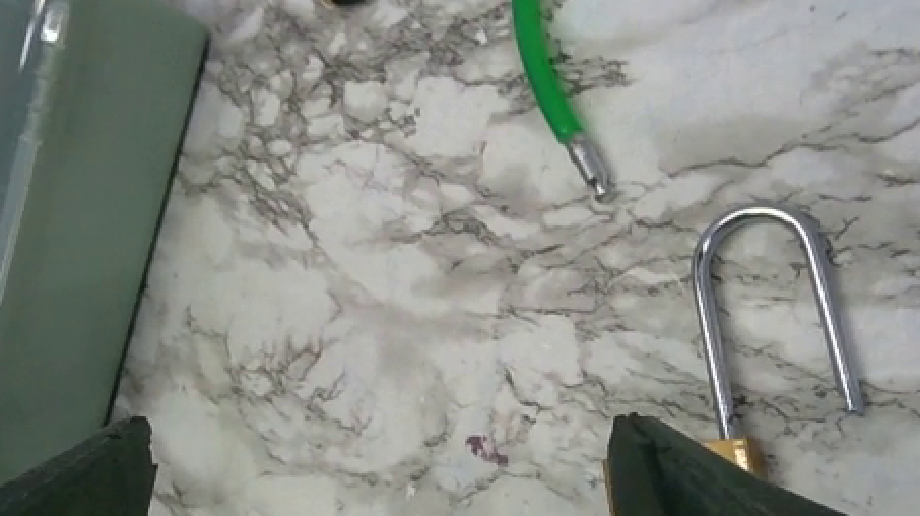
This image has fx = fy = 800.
In the pointing direction, the distance still to close between the jaws and the brass padlock at column 701, row 273 is 5.0 inches.
The sideways correction needed to align the end effector with the brass padlock at column 701, row 273 is 4.5 inches right.
